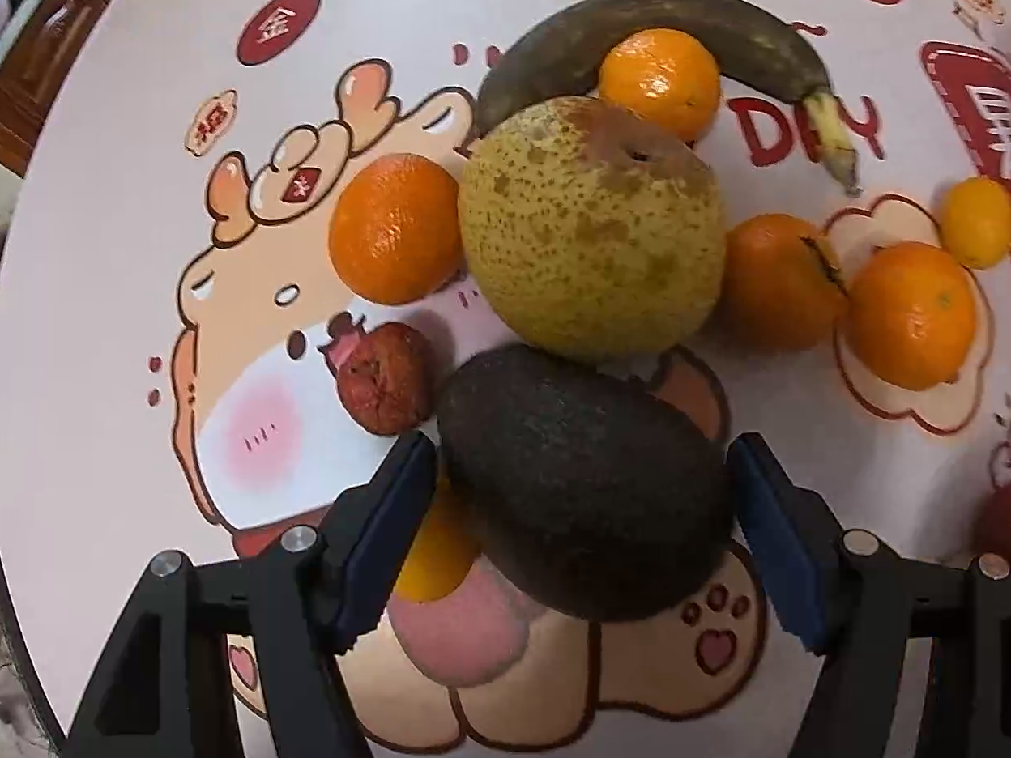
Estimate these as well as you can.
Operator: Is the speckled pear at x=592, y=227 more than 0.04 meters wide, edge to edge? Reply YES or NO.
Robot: YES
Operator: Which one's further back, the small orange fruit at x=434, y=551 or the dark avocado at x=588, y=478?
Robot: the small orange fruit
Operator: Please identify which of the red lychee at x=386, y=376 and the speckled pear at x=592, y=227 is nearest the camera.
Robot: the speckled pear
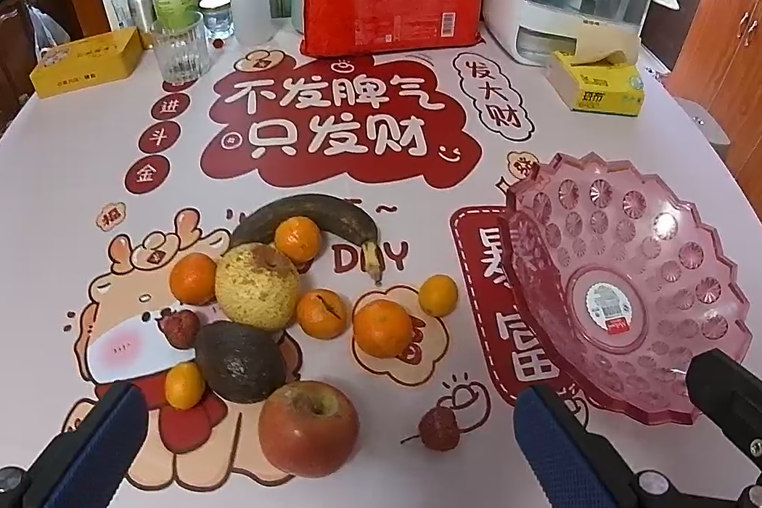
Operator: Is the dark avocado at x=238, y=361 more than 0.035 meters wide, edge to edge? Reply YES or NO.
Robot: YES
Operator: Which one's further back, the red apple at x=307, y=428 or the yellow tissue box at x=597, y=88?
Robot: the yellow tissue box
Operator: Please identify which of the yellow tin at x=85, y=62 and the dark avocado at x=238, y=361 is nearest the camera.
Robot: the dark avocado
